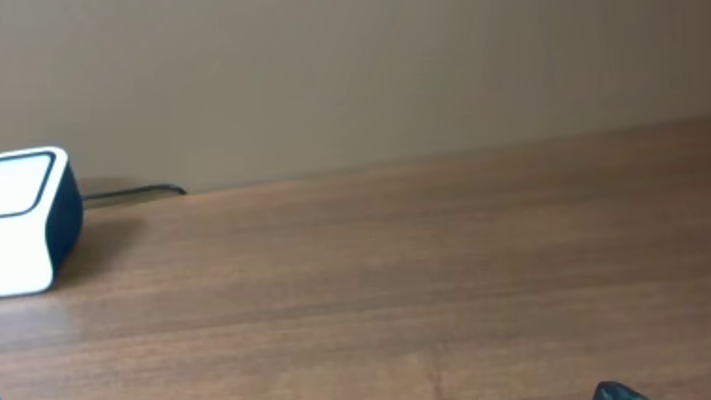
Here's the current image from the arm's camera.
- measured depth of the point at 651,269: 433 mm
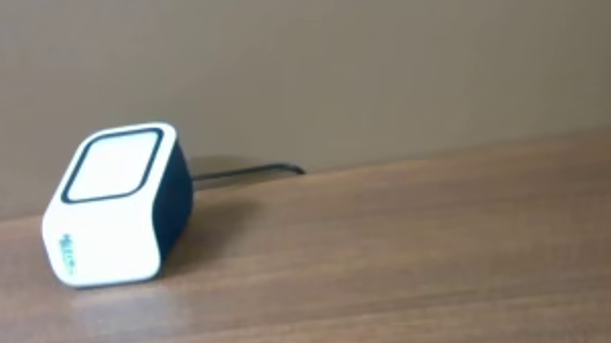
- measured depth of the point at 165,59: 628 mm
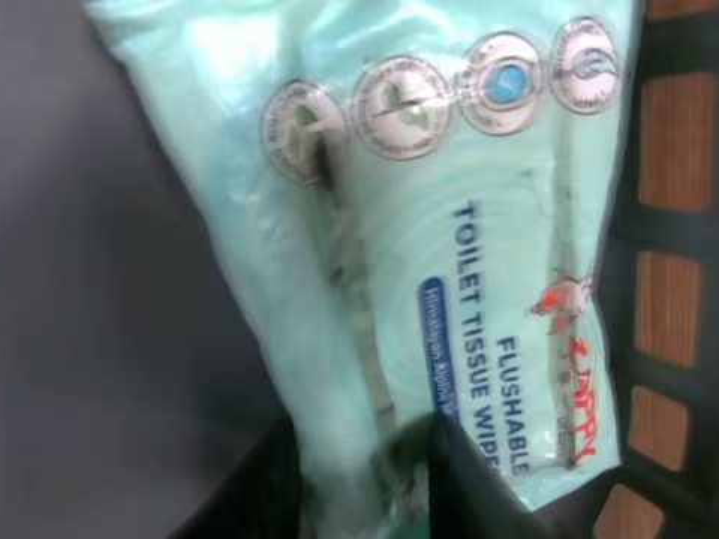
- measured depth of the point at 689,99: 84 mm
